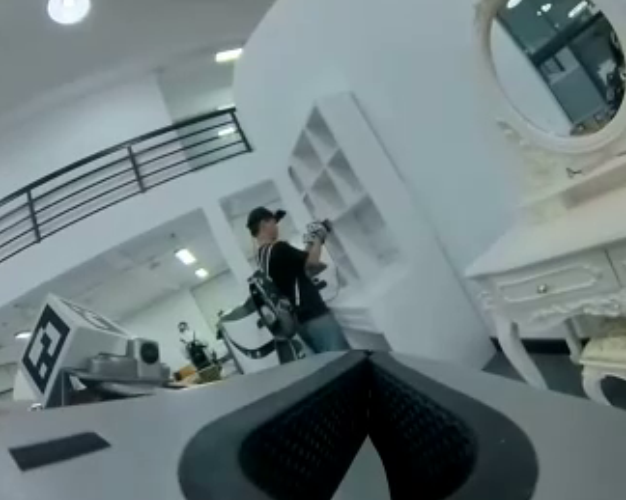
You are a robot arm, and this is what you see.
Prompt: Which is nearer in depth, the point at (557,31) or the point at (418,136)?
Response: the point at (557,31)

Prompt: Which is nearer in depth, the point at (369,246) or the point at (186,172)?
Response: the point at (369,246)

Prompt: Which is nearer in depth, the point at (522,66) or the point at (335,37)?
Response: the point at (522,66)

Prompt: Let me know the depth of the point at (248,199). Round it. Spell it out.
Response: three hundred ninety-two centimetres

